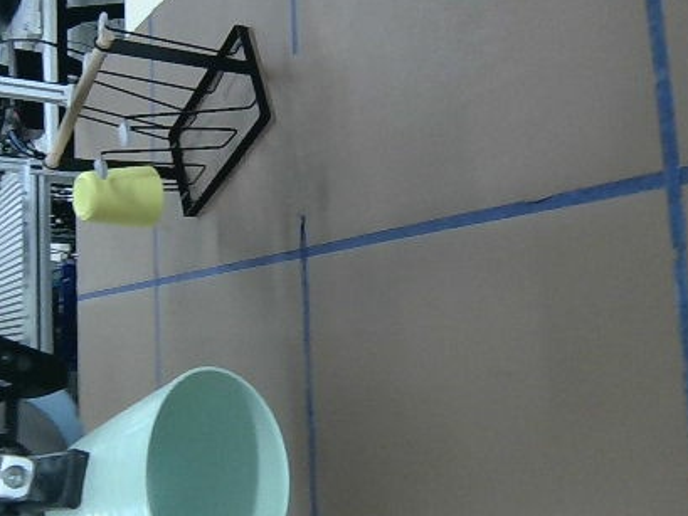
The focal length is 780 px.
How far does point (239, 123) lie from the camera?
35.27 inches

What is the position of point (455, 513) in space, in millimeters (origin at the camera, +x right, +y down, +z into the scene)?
(84, 193, 592)

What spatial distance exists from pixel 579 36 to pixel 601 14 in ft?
0.06

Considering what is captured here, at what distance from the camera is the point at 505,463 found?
1.807 ft

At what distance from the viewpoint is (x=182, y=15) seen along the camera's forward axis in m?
1.04

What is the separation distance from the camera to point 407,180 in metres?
0.65

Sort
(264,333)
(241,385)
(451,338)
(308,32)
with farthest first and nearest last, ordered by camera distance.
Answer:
(264,333)
(308,32)
(451,338)
(241,385)

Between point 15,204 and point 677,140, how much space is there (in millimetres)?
1985

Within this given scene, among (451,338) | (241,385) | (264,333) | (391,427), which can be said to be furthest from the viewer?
(264,333)

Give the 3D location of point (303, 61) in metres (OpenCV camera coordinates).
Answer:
(-0.041, -0.199, 0.784)

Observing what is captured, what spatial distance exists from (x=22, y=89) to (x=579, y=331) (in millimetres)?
1207

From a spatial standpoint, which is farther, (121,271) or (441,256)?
(121,271)

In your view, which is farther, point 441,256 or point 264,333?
point 264,333

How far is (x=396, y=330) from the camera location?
0.66m

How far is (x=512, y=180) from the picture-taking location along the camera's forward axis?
55.0cm

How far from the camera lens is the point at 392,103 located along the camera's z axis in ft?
2.18

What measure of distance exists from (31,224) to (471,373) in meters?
1.73

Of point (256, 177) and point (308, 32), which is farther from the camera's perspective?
point (256, 177)

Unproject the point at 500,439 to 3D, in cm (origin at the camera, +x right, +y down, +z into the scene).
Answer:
(11.0, 12.9, 55.6)

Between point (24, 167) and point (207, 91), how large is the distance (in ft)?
4.12

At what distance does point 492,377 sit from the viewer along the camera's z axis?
0.56 metres

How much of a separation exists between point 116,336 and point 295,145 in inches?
23.71

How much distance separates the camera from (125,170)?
0.89 meters
